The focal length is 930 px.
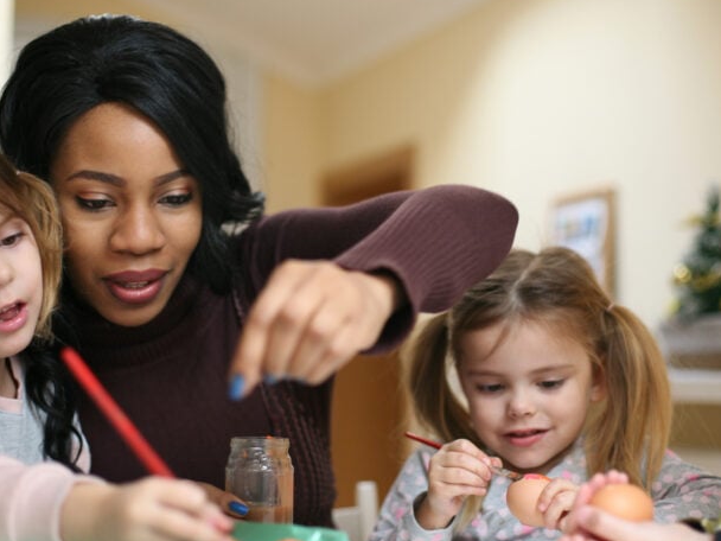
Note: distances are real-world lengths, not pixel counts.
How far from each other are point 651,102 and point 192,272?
1.88 meters

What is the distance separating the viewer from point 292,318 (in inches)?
25.0

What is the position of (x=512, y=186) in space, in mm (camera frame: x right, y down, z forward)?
(537, -294, 3277)

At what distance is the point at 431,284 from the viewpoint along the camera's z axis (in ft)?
2.73

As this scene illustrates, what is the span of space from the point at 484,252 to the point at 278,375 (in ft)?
1.29

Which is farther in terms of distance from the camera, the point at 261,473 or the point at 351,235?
the point at 351,235

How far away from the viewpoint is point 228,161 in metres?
1.16

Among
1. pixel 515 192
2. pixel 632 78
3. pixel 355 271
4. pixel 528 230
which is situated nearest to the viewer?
pixel 355 271

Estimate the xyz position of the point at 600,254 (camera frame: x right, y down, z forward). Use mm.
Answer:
(732, -49, 2827)

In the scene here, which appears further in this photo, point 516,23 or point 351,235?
point 516,23

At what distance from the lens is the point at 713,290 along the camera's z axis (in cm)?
223

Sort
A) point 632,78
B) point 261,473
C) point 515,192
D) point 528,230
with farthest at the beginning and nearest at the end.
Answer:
point 515,192
point 632,78
point 528,230
point 261,473

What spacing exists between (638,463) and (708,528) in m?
0.48

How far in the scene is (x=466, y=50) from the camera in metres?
3.58

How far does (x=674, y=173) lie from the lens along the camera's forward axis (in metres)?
2.58

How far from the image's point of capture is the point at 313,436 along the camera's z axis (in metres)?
1.24

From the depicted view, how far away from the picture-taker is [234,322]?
122cm

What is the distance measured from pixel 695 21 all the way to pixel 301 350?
2.24 m

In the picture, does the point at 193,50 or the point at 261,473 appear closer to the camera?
the point at 261,473

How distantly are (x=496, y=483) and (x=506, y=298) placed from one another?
10.1 inches

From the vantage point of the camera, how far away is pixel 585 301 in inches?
51.4

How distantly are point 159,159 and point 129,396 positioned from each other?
12.4 inches

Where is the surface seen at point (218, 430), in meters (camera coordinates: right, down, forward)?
(-0.18, 0.20, 1.18)
